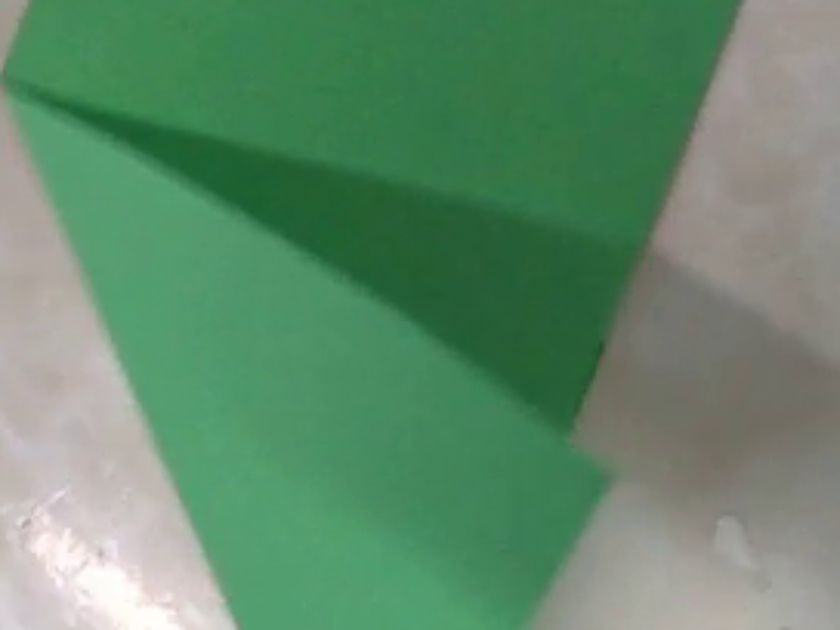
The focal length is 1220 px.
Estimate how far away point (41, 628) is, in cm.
21.7
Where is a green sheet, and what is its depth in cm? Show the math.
Pixel: (356, 78)
Edge pixels: (9, 82), (627, 277)
Size in the image = √((627 − 9)² + (277 − 82)²) = 648 px
Actual size ≈ 9.7 cm
Distance = focal length × actual size / size in the image = 1220 × 9.7 / 648 = 18.3 cm
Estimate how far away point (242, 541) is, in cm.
16.7
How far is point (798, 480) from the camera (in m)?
0.180
